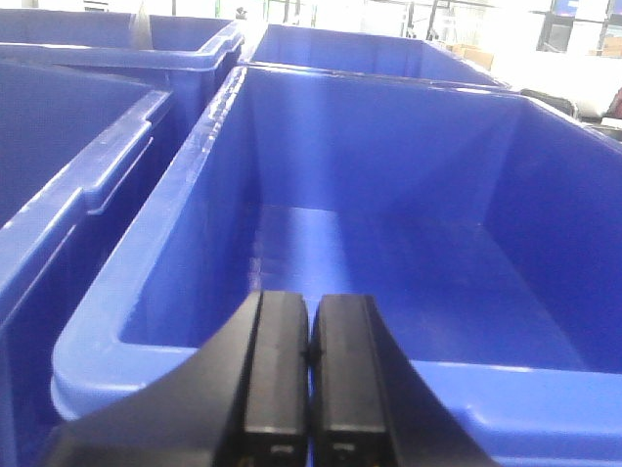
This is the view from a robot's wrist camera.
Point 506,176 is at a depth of 0.57 metres.
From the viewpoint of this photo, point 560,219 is 0.46 metres away.
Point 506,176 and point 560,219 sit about 0.12 metres from each other.
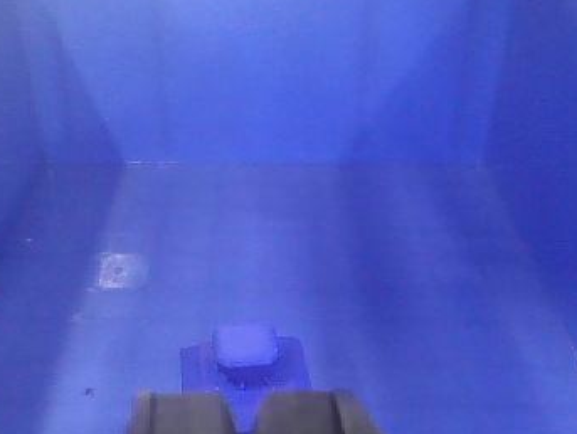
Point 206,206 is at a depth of 0.53 metres.
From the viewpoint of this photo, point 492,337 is 0.42 metres away.
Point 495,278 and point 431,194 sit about 0.09 metres from each other.
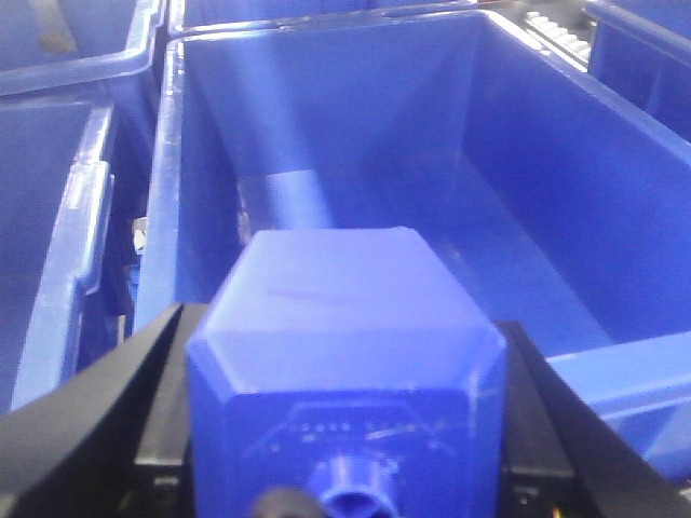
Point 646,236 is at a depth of 0.38 metres.
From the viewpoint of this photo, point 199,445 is 0.07 metres away.
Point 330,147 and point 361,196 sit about 0.08 metres from each other.
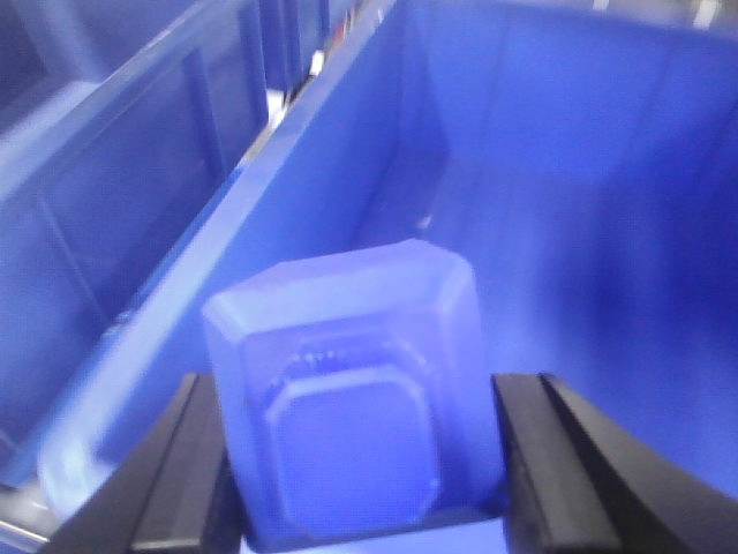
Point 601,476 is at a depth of 0.08 metres.
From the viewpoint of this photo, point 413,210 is 0.54 metres away.
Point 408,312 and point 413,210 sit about 0.46 metres from each other.
